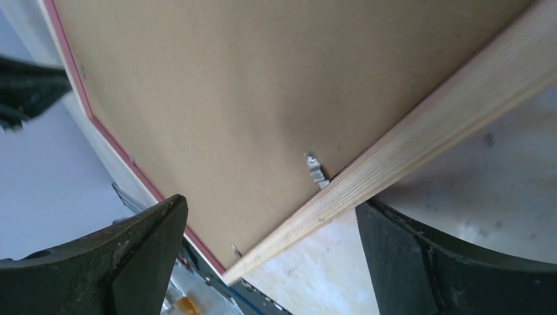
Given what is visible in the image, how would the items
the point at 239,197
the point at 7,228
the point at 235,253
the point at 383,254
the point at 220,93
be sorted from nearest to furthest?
the point at 383,254
the point at 220,93
the point at 239,197
the point at 235,253
the point at 7,228

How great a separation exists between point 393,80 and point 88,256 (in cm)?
10.9

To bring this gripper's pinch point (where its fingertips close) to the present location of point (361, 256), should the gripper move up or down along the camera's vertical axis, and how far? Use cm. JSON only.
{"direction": "down", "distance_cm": 3.9}

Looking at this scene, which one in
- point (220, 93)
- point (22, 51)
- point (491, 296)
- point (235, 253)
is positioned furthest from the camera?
point (22, 51)

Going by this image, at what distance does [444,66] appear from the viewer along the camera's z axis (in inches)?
3.51

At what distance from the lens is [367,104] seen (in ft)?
0.376

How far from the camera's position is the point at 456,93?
3.47 inches

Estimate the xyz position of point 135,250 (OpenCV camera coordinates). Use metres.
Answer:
(-0.047, 0.030, 0.093)

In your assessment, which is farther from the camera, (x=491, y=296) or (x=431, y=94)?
(x=431, y=94)

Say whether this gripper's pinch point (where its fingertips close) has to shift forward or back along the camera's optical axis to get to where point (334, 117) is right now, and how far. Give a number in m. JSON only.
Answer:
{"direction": "back", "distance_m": 0.020}

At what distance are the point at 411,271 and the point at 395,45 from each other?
0.245 feet

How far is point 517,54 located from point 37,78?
0.463m

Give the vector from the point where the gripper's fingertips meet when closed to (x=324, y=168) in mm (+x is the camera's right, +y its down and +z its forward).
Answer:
(28, -16, 2)

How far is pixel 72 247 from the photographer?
7.9 centimetres

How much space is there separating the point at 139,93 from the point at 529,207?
11.49 inches

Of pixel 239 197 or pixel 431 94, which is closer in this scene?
pixel 431 94

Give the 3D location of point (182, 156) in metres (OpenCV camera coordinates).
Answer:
(-0.095, -0.003, 0.281)

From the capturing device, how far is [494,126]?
89mm

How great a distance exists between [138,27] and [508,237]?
9.93 inches

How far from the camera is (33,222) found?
66.2 centimetres

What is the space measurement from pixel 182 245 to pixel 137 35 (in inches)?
15.68

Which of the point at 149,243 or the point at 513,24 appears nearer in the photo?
the point at 513,24

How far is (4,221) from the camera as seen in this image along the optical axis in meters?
0.627

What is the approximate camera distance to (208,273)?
0.503 meters

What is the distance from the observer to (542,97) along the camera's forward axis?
0.078 meters

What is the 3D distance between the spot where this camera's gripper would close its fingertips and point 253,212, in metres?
0.094

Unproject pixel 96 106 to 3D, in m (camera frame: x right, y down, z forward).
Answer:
(-0.260, -0.075, 0.400)
